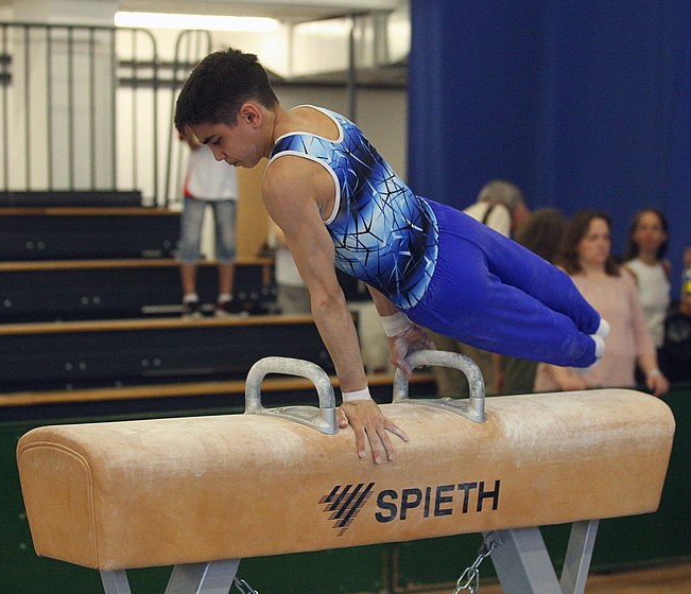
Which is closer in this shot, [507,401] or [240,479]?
[240,479]

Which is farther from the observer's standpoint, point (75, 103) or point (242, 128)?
point (75, 103)

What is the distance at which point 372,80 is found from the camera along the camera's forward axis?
73.9 feet

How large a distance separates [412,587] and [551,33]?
267 inches

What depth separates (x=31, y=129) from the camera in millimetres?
16272

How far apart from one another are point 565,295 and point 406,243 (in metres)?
0.66

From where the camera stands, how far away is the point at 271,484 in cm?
458

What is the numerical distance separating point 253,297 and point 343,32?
18.7ft

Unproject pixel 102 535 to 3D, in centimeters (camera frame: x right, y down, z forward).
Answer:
(-48, 47, 426)

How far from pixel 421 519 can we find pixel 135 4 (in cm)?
1214

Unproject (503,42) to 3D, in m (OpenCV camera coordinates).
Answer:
(1.07, -1.72, 14.54)

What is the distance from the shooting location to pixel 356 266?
16.2ft

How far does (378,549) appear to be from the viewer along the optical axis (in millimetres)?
8377

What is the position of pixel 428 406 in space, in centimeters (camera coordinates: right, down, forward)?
(20, 27, 521)

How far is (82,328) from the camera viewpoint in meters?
11.7

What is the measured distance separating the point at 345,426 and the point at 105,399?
21.2ft

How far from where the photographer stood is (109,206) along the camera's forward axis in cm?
1511

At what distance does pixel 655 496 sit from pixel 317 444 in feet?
4.23

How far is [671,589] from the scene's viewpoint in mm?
8909

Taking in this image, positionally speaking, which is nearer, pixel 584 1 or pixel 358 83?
pixel 584 1

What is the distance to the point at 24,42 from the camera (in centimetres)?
1560

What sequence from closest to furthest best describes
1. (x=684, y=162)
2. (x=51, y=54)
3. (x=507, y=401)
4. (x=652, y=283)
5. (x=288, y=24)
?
(x=507, y=401)
(x=652, y=283)
(x=684, y=162)
(x=51, y=54)
(x=288, y=24)

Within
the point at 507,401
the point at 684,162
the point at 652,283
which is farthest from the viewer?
the point at 684,162
